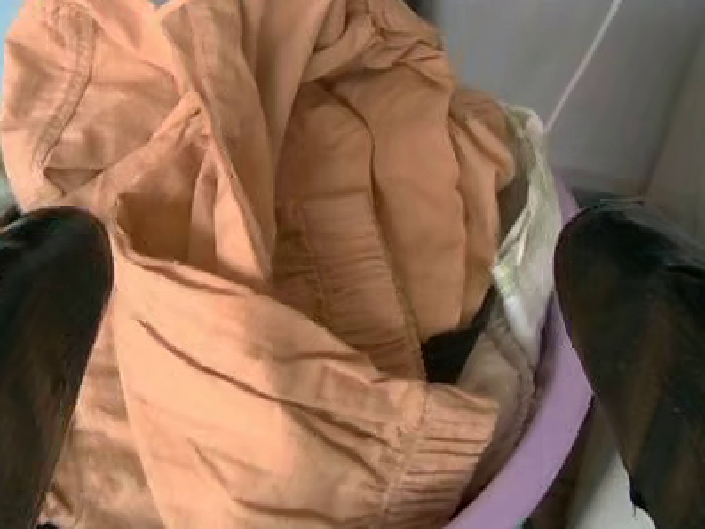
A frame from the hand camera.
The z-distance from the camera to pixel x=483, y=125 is 0.336 m.
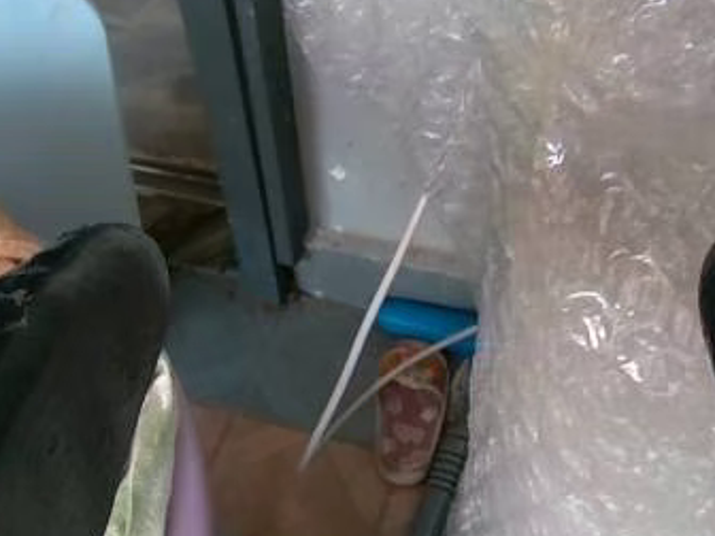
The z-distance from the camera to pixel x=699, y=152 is 0.127 m.
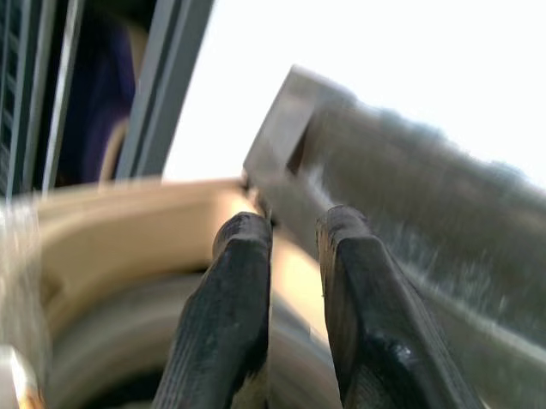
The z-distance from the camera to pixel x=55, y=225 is 0.255 m.
